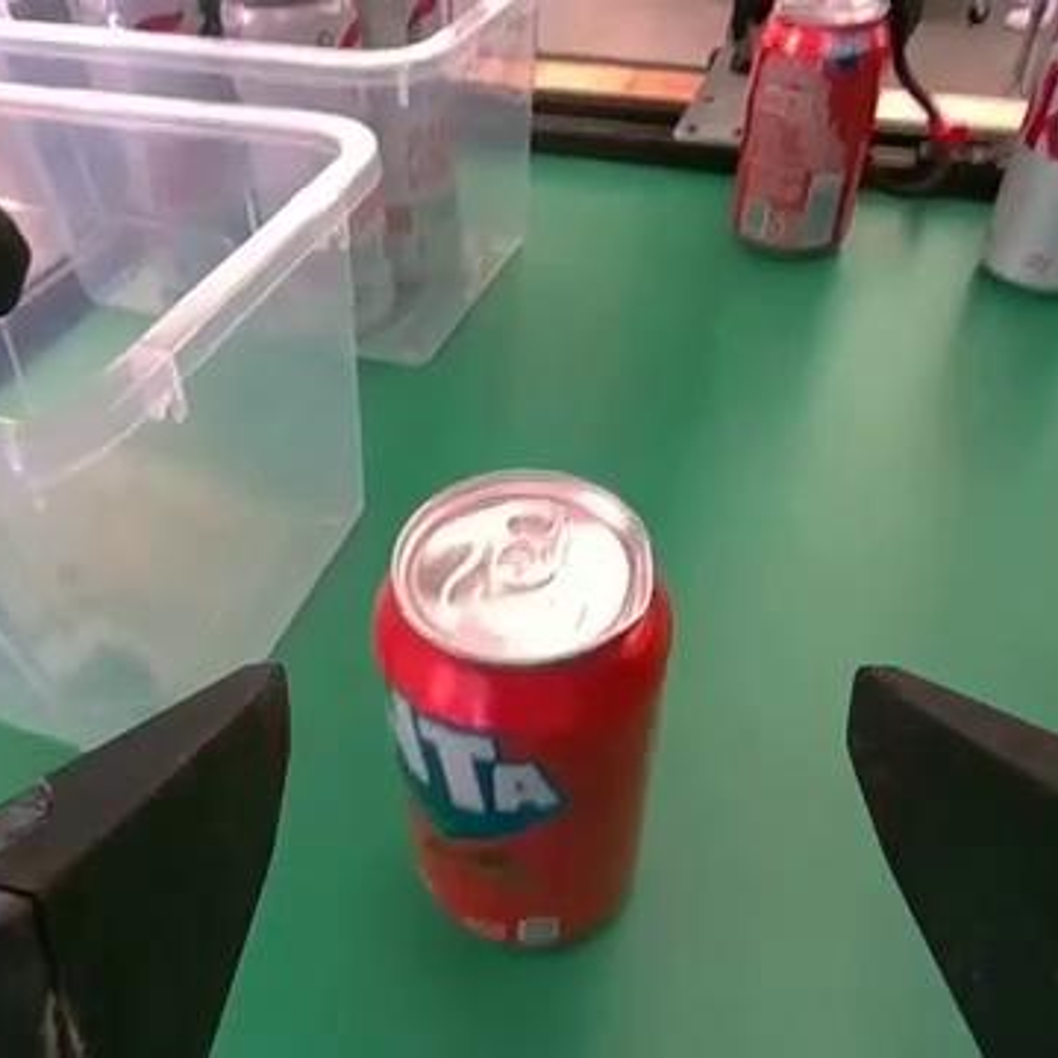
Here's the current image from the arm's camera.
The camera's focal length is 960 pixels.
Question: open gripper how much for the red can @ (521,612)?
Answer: Just about 2.2 in.

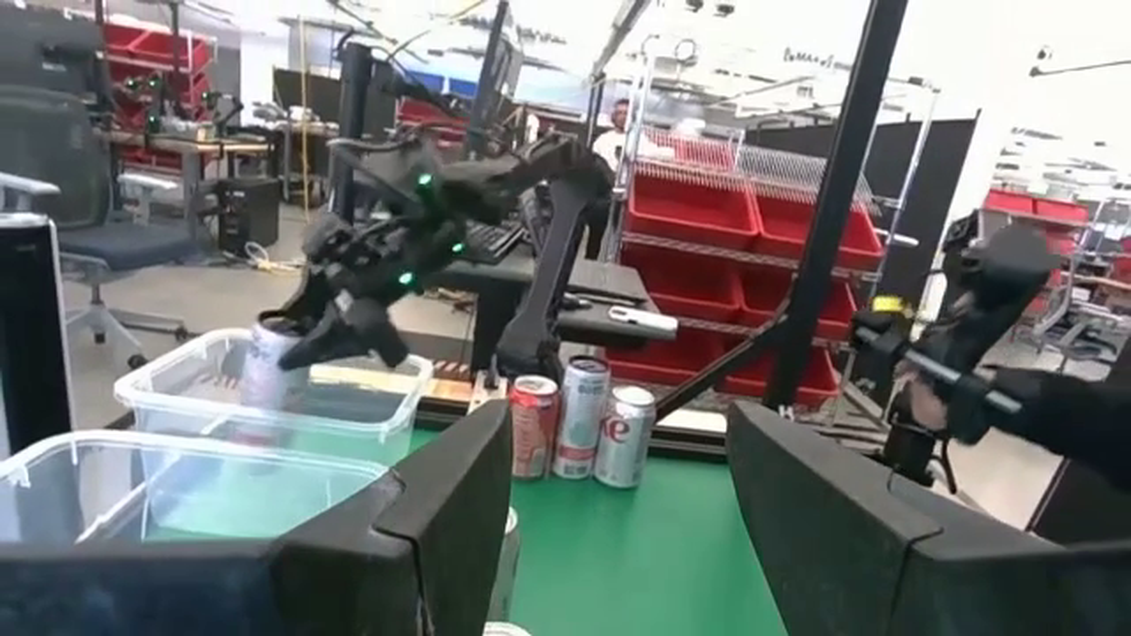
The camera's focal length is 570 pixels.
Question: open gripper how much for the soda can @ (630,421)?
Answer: Just about 2.4 in.

